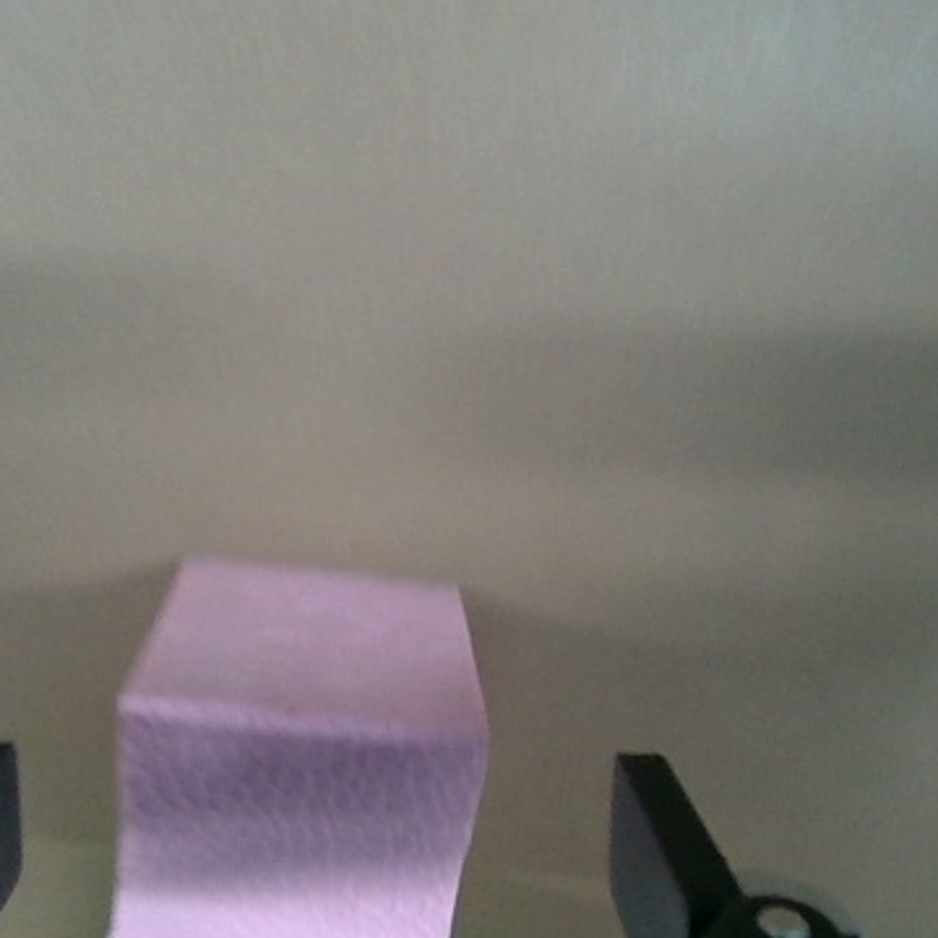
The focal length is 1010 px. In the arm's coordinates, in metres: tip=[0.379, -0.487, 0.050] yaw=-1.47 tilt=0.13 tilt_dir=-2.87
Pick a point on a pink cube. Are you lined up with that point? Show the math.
Pink cube: pixel (298, 788)
Spot straight below the gripper: (317, 804)
Gap right in the image ≈ -0.004 m
Gap up in the image ≈ 0.004 m
Image right, in the arm's axes = (cos(yaw), sin(yaw)) = (cos(-1.47), sin(-1.47)) = (0.101, -0.995)
Image up, in the arm's axes = (-sin(yaw), cos(yaw)) = (0.995, 0.101)
Move = gap right × image right + gap up × image up = -0.004 × (0.101, -0.995) + 0.004 × (0.995, 0.101) = (0.004, 0.004) m
New position = tip + move = (0.379, -0.487) + (0.004, 0.004) = (0.383, -0.483) m
Distance to move = √(0.004² + 0.004²) = 0.006 m
Lined up (within 0.02 m)? 0.006 < 0.02, so yes
